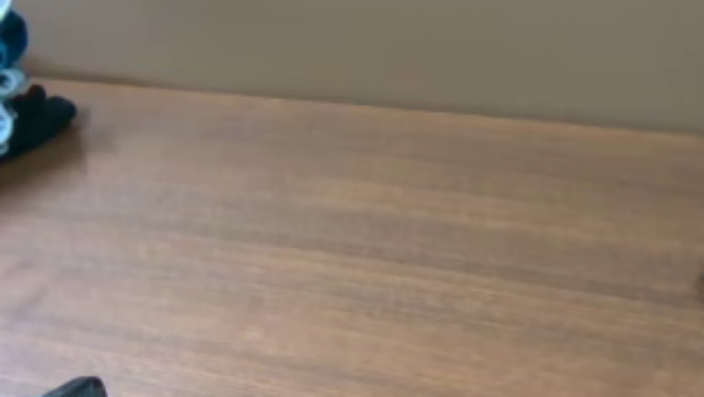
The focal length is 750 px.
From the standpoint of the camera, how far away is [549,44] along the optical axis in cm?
59.1

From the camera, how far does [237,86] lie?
744 mm

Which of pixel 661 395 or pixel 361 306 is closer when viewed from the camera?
pixel 661 395

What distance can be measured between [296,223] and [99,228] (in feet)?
0.431

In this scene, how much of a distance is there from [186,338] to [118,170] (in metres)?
0.230

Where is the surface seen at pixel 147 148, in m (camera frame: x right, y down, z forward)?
(-0.161, -0.043, 0.644)

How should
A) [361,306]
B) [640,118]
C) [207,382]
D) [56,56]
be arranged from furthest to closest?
1. [56,56]
2. [640,118]
3. [361,306]
4. [207,382]

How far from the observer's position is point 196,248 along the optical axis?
1.637ft

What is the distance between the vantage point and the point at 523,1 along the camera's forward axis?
22.87 inches

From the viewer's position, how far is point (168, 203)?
1.823 feet

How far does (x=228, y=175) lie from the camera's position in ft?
1.927

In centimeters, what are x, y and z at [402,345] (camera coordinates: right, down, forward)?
(2.8, 7.6, 39.4)

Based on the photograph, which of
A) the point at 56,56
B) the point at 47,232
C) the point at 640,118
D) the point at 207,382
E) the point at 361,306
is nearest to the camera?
the point at 207,382

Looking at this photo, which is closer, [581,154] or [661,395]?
[661,395]

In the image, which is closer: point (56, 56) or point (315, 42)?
point (315, 42)

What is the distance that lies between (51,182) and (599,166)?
41.1 cm

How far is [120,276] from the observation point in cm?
48.2

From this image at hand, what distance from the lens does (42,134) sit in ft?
2.185

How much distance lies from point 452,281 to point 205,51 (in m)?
0.407

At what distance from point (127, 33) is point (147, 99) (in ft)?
0.258

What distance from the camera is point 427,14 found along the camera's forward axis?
2.040 ft

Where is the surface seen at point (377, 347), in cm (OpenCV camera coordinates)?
(1.5, 7.6, 39.5)

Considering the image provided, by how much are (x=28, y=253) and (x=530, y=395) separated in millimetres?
334
